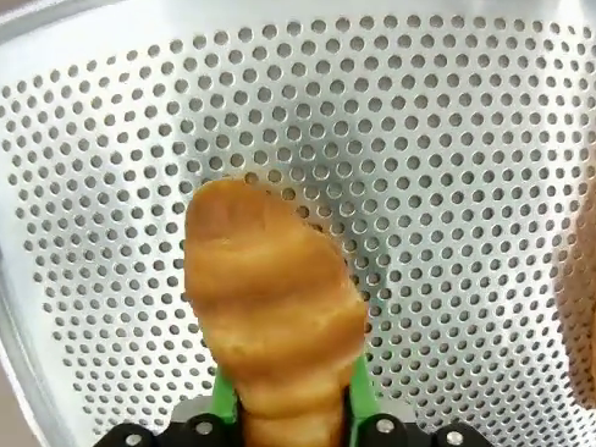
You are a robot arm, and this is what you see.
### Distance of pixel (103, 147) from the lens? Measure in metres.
0.149 m

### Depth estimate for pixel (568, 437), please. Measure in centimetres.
19.2 cm

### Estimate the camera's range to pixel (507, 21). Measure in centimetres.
13.5 cm

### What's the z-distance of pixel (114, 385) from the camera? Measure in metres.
0.178 m

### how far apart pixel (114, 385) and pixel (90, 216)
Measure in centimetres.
7.9 cm

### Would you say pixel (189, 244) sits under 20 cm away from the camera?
yep

